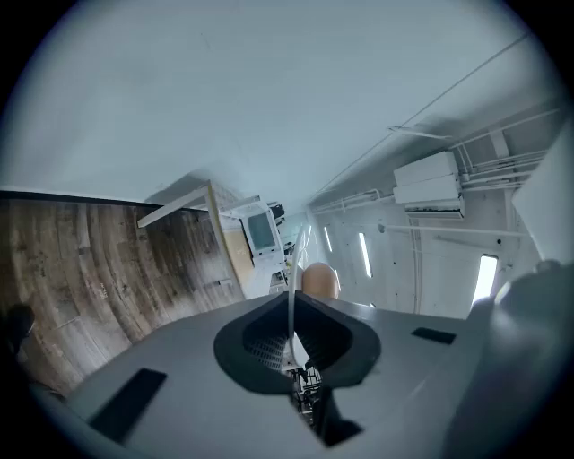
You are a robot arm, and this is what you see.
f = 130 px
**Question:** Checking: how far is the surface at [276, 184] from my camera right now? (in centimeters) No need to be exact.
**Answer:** 161 centimeters

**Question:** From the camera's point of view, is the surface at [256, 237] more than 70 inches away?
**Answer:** no

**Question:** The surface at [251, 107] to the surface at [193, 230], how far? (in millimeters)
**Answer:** 1519 millimeters

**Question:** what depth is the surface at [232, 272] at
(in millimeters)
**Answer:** 721 millimeters

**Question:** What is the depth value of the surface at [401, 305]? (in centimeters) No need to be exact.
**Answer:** 283 centimeters

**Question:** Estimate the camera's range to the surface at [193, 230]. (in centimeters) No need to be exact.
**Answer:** 143 centimeters

